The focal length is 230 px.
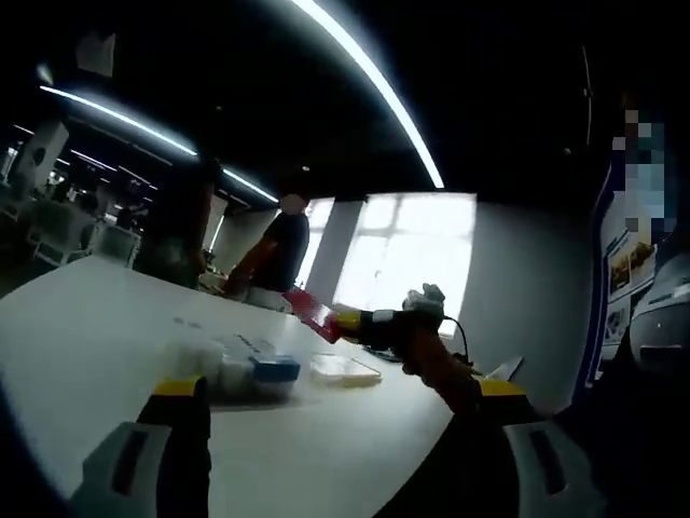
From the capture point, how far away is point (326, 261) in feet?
12.809

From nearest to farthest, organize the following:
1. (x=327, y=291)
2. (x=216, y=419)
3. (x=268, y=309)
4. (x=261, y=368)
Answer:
1. (x=216, y=419)
2. (x=261, y=368)
3. (x=268, y=309)
4. (x=327, y=291)

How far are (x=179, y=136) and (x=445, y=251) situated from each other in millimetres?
4677

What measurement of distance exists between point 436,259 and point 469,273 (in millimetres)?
478

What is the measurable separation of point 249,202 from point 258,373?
5.507 meters

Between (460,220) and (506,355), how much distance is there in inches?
67.16

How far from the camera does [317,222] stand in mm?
4389

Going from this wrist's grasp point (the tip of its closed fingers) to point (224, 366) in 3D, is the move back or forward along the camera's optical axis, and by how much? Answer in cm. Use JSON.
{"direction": "forward", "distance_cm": 12.1}

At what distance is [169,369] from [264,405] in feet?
0.508

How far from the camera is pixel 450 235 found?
2605 millimetres

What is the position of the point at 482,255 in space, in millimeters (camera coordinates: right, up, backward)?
(1622, 197, -2265)

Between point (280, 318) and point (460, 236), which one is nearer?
point (280, 318)

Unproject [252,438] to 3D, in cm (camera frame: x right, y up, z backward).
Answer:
(-9.8, -18.4, -18.9)

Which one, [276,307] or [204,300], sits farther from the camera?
[276,307]

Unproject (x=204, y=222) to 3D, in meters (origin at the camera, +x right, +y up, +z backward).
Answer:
(-0.767, 0.276, -1.088)

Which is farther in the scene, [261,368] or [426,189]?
[426,189]

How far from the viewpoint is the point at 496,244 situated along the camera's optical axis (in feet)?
7.131

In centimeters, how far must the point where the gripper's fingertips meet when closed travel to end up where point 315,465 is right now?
16.3

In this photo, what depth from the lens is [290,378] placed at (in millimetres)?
327

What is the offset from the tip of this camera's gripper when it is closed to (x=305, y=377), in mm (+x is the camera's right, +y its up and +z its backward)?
(-75, -175, -327)

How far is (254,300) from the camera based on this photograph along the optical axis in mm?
1459

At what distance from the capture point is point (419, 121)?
2.002m

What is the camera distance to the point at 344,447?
22.6 centimetres

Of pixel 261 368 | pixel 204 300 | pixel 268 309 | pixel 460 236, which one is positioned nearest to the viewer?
pixel 261 368

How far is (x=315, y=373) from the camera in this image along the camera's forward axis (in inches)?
18.71

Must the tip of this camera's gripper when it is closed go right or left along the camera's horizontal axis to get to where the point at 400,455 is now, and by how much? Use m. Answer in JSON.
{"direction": "right", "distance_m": 0.081}
